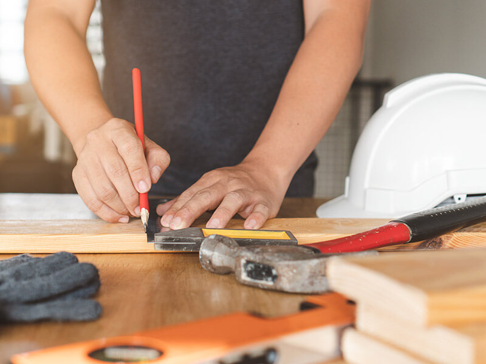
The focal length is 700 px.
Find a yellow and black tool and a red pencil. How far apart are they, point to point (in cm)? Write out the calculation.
Yellow and black tool: pixel (237, 235), depth ≈ 67.9 cm
Red pencil: pixel (140, 136), depth ≈ 75.8 cm
Gap in the image plane ≈ 14.6 cm
Depth gap = 75.8 - 67.9 = 7.9 cm
Straight-line distance = sqrt(gap in the image plane^2 + depth gap^2) = sqrt(14.6^2 + 7.9^2) = 16.6 cm
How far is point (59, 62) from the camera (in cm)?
91.9
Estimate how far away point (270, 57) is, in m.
1.122
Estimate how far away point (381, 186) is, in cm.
87.7
